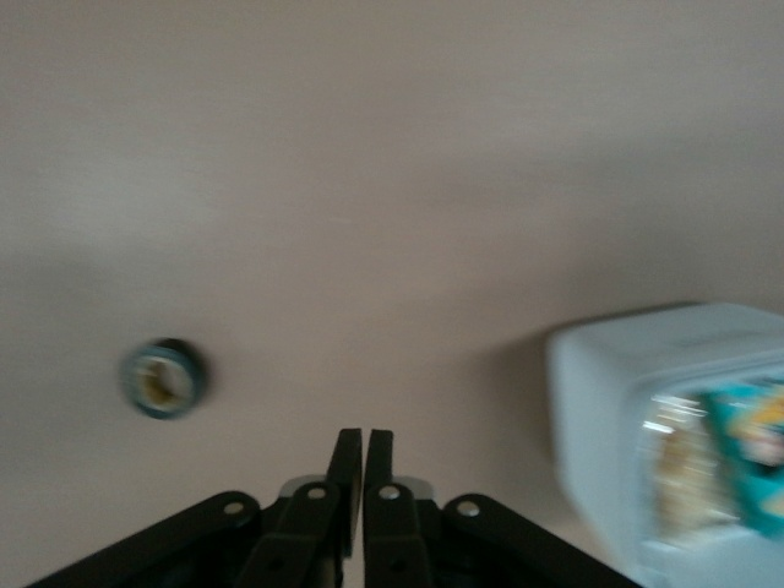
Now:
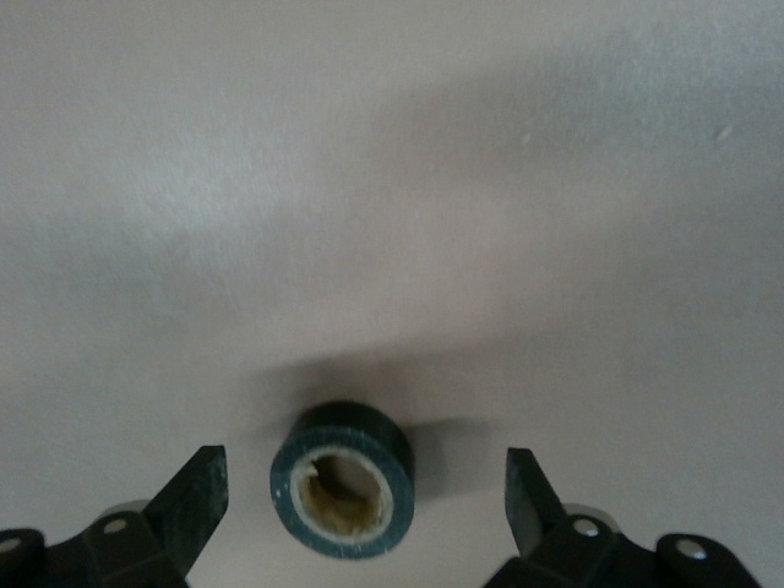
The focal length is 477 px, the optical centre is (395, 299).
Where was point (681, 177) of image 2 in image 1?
[314, 239]
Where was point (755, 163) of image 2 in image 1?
[344, 235]
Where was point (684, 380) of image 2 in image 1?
[326, 333]
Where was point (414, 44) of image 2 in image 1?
[191, 173]
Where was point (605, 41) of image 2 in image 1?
[275, 179]
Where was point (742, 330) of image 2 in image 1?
[349, 310]
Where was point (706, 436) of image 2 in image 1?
[340, 362]
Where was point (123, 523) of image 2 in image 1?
on the gripper
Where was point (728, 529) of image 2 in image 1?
[356, 412]
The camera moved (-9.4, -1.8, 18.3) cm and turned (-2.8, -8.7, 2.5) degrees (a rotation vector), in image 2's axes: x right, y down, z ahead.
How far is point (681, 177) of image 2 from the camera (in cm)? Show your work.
In image 1: (314, 239)
Lens distortion: small
Corrected for the turn = (314, 239) rotated by (2.8, 8.7, -2.5) degrees = (384, 218)
Shift in x = 384 − 681 = -297 px
Pixels from centre = 384 − 395 = -11 px
Depth = (focal length × move right − pixels from centre × move ahead) / shift = (477 × (-9.4) − (-11) × 18.3) / (-297) = (-4483.8 − (-201.3)) / (-297) = -4282.5 / (-297) = 14.4 cm
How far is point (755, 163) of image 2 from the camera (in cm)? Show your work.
In image 1: (344, 235)
Lens distortion: small
Corrected for the turn = (344, 235) rotated by (2.8, 8.7, -2.5) degrees = (413, 212)
Shift in x = 413 − 755 = -342 px
Pixels from centre = 413 − 395 = 18 px
Depth = (focal length × move right − pixels from centre × move ahead) / shift = (477 × (-9.4) − 18 × 18.3) / (-342) = (-4483.8 − 329.4) / (-342) = -4813.2 / (-342) = 14.1 cm
